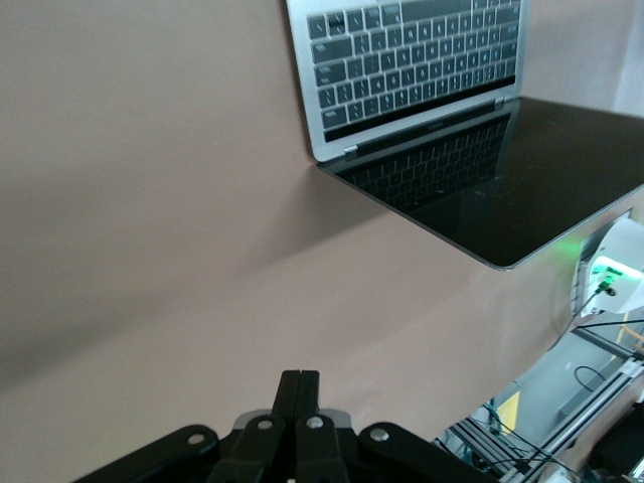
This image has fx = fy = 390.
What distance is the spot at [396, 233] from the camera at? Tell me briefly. 18.3 inches or so.
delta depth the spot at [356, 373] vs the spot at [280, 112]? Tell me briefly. 7.3 inches more distance.
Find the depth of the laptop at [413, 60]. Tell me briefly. Its depth is about 15.0 inches.
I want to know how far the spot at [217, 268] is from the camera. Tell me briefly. It's about 14.0 inches away.
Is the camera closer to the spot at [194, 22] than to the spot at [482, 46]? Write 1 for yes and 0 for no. 1
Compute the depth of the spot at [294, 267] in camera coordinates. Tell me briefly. Its depth is about 15.8 inches.
